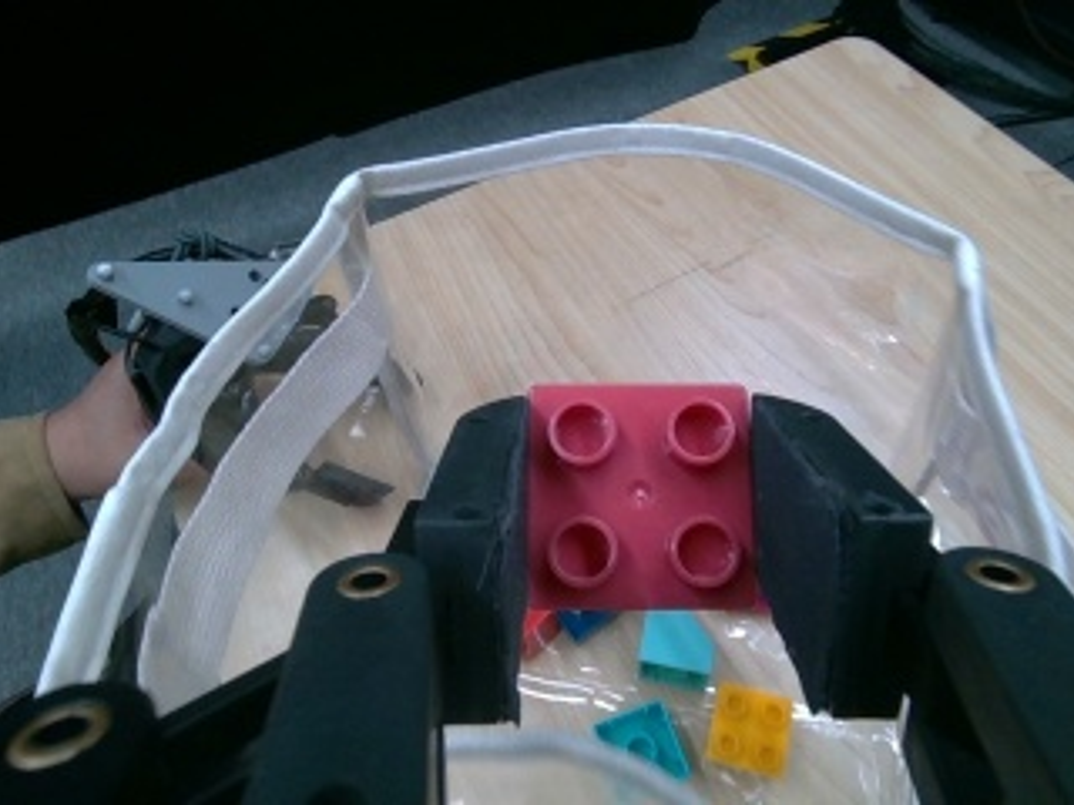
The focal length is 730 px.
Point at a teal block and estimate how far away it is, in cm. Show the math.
Position in the image: (679, 649)
Opposite edges: (641, 641), (714, 654)
Span in pixels = √((714 - 641)² + (654 - 641)²) = 74 px
Actual span ≈ 3.1 cm
Depth = focal length × actual span / span in pixels = 730 × 3.1 / 74 = 30.6 cm
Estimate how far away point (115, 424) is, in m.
0.359
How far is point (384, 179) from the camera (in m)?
0.225
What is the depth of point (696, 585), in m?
0.104
